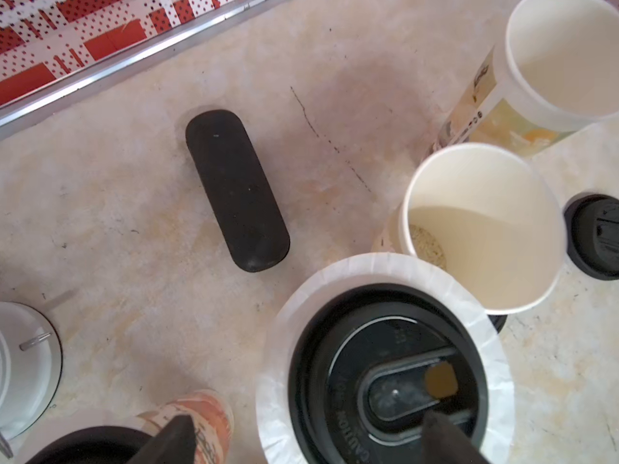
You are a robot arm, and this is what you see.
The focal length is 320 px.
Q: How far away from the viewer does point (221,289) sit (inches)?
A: Approximately 12.6 in.
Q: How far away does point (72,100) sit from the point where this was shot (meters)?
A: The depth is 0.361 m.
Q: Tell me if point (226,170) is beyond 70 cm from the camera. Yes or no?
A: No
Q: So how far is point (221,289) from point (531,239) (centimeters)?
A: The distance is about 25.7 cm.
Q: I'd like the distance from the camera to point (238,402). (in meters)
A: Close to 0.297 m.
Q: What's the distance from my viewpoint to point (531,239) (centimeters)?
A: It's about 19.2 cm away.
